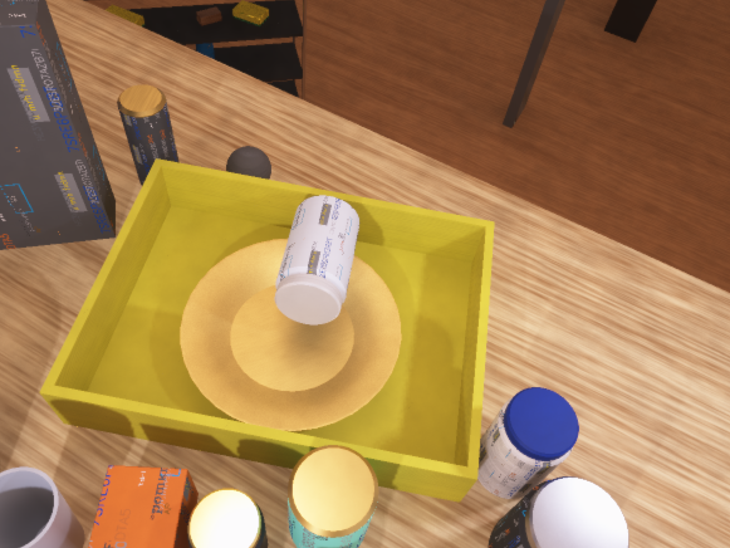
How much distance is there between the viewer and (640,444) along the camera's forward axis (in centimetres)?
68.1

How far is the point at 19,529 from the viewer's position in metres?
0.549

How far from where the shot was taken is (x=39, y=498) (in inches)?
21.44

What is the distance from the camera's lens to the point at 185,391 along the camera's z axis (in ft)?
2.184

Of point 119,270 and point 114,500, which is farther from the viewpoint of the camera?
point 119,270

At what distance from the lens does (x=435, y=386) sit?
0.695m

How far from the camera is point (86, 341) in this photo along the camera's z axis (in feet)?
2.071

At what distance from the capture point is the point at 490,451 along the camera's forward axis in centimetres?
59.0

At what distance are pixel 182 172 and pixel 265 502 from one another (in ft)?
1.245

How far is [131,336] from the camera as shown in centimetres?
69.6

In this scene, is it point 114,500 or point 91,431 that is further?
point 91,431

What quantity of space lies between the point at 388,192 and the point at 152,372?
0.375 m

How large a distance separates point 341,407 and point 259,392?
0.286 feet

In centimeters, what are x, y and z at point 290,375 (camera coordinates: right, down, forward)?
(-7.9, 10.8, 68.2)

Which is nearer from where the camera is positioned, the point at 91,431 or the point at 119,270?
the point at 91,431

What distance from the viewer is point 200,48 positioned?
195.4cm

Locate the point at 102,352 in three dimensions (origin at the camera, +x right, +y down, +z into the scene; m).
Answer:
(-0.277, 0.083, 0.676)

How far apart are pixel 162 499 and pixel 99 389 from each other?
17.7 cm

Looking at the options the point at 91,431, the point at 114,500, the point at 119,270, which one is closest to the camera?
the point at 114,500

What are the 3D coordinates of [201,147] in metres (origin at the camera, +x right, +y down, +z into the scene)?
(-0.221, -0.171, 0.866)

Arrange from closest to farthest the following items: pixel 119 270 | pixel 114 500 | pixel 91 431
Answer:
pixel 114 500, pixel 91 431, pixel 119 270

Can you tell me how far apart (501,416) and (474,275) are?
0.725 feet

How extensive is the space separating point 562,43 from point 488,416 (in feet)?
7.276
